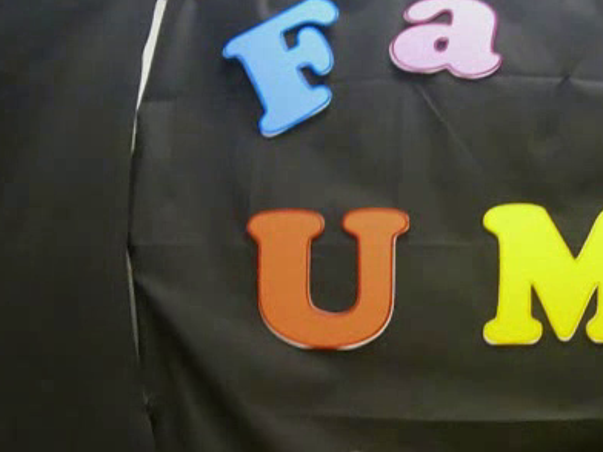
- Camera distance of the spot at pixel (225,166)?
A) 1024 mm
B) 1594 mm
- A
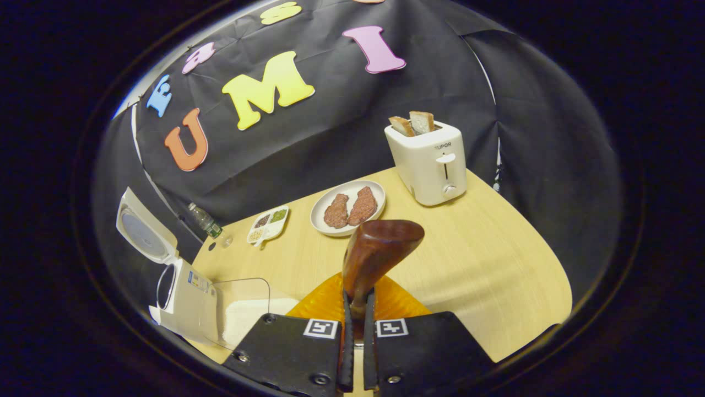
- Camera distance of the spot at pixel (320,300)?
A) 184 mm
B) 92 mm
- B
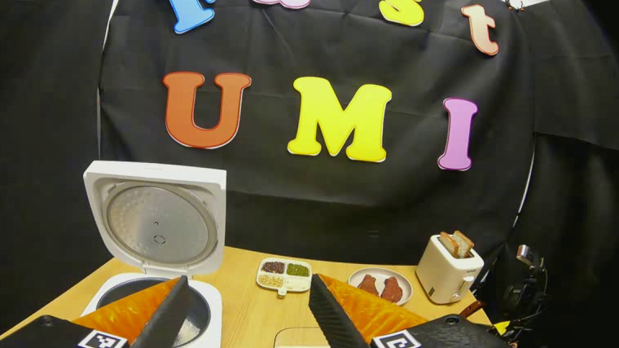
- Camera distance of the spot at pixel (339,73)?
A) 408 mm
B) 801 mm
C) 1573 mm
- B
